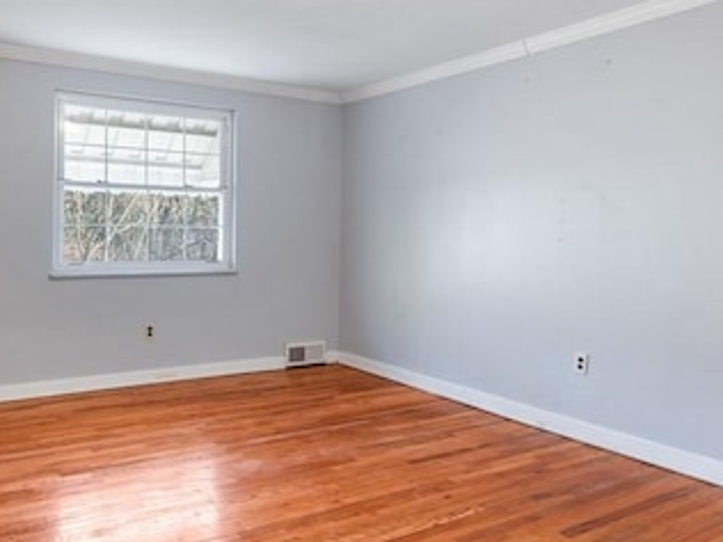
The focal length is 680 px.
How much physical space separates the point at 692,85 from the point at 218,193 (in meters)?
3.51

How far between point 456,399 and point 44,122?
347cm

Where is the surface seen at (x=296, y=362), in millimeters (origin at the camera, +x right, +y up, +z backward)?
(-559, -758, -5822)

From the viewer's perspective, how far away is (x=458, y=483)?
10.9 ft

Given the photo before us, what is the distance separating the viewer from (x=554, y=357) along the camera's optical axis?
4176mm

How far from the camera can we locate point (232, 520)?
2811mm

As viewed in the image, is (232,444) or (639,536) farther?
(232,444)

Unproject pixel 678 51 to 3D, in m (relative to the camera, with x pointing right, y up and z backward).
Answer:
(1.62, 1.13, -3.47)

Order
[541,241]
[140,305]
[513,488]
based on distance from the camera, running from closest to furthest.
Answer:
[513,488] → [541,241] → [140,305]

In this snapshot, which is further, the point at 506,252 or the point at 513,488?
the point at 506,252

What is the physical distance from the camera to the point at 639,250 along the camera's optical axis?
370 cm

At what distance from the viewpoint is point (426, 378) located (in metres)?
5.17

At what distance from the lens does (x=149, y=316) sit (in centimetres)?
511

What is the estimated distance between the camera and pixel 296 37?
4.22 m

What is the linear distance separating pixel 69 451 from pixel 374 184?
310cm

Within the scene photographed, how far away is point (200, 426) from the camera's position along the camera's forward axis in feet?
13.4

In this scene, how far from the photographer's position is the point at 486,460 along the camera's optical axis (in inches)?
143

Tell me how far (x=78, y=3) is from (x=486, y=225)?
2844mm

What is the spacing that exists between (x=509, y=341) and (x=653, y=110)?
1.67 m

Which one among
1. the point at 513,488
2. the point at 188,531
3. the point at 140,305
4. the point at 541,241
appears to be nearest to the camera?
the point at 188,531

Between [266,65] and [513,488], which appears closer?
[513,488]

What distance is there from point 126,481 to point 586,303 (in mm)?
2622

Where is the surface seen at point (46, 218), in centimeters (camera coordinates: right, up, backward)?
(-220, 37, -467)
